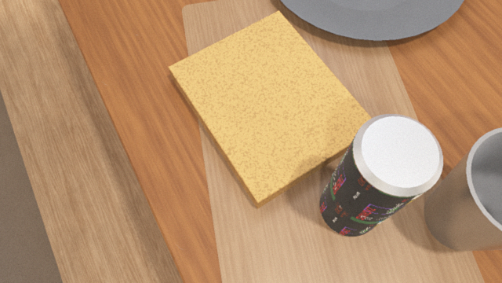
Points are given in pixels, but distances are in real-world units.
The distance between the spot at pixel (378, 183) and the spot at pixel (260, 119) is 0.160 meters.
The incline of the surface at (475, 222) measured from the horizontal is 83 deg.
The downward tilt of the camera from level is 66 deg.
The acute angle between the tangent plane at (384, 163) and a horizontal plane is 0 deg.
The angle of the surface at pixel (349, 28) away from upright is 78 deg.
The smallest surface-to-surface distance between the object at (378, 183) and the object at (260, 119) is 0.016 meters.
